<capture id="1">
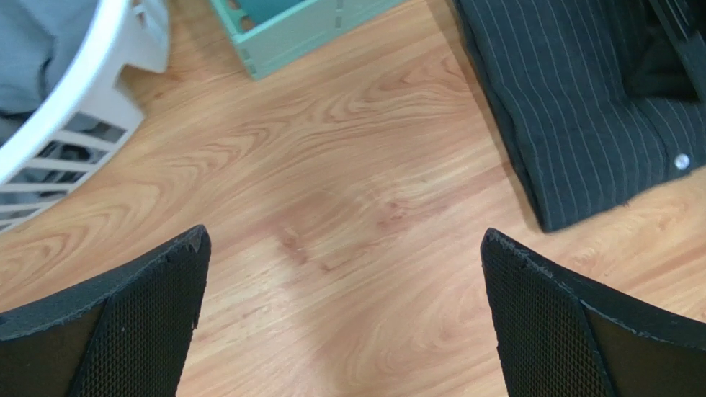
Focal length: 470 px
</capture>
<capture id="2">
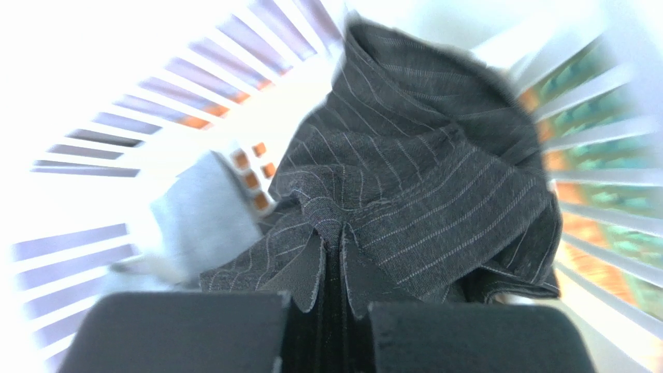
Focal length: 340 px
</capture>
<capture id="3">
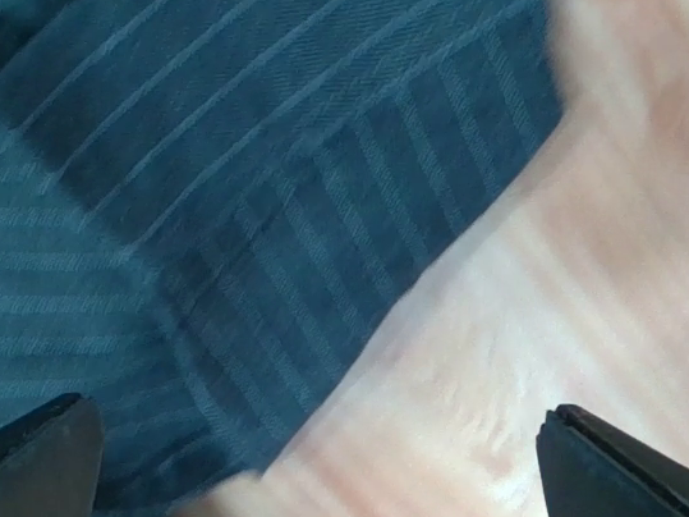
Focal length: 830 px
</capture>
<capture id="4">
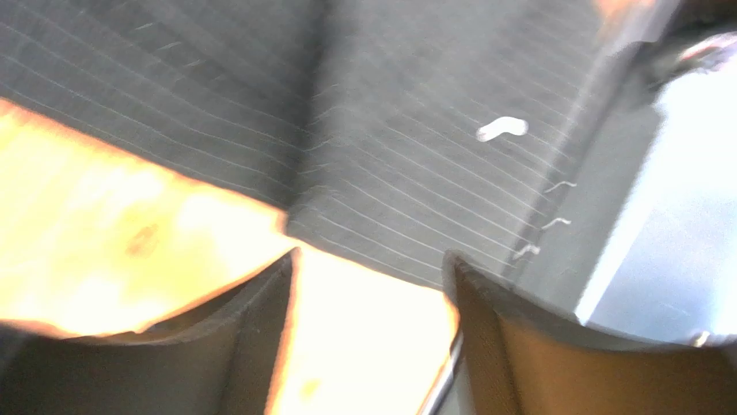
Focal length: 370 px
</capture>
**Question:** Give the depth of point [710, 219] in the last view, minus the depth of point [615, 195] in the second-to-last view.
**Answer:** 30.1 centimetres

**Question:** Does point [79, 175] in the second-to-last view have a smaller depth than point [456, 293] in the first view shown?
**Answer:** yes

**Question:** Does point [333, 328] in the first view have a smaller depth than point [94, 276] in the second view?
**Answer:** no

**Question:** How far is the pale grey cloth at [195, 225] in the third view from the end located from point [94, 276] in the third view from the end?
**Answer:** approx. 9.9 centimetres

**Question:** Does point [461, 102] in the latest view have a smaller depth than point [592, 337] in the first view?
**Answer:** no

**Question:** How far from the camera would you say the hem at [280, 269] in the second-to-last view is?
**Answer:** approx. 20.7 centimetres

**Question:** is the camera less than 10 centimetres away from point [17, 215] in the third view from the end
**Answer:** no

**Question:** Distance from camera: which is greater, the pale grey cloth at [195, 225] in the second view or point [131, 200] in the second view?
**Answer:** point [131, 200] in the second view

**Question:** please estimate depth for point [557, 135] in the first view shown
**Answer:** approx. 40.5 centimetres

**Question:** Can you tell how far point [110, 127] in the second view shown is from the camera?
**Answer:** approx. 25.4 centimetres

